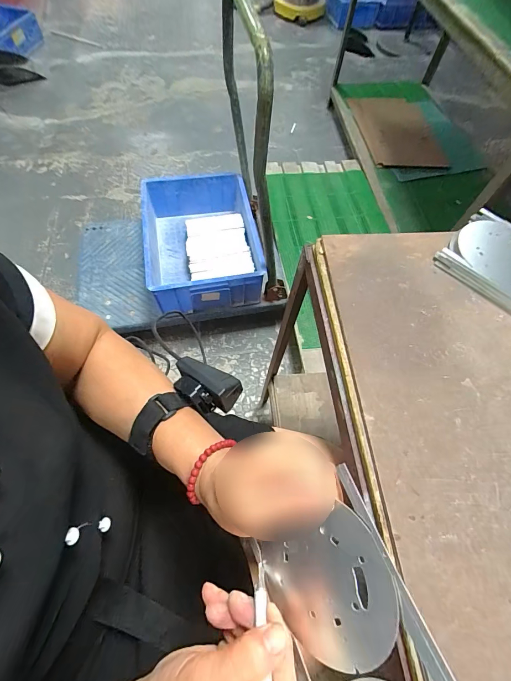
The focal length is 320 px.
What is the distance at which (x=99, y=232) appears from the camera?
1.243 meters

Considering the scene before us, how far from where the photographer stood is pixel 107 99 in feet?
7.336

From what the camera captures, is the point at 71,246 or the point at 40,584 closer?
the point at 40,584

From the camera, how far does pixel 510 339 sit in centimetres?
35.3

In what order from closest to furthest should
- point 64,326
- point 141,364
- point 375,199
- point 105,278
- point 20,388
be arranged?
point 20,388, point 64,326, point 141,364, point 105,278, point 375,199

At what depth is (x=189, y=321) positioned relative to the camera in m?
1.125

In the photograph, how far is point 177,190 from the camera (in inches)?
46.58

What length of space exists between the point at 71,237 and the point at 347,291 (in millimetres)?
1539

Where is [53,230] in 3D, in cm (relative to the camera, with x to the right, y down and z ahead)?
(-93.4, -51.1, 148.5)

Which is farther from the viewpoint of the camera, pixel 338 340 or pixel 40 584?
pixel 338 340

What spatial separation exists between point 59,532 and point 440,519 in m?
0.301

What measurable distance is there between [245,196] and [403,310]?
94.1 cm

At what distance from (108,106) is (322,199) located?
179.4cm

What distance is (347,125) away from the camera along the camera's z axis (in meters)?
2.006

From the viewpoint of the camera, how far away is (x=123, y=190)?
1.610 metres

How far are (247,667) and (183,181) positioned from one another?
1303 millimetres

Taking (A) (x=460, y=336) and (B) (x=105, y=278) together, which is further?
(B) (x=105, y=278)

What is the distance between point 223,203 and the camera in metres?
1.231

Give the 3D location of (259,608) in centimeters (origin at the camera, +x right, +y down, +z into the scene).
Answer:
(0.3, 17.5, 20.9)

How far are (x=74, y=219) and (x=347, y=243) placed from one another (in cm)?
151.7

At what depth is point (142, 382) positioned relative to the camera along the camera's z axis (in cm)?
30.5

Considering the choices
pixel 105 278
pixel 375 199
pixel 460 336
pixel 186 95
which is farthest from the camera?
pixel 186 95

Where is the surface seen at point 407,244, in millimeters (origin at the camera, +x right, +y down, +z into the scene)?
(192, -122, 406)
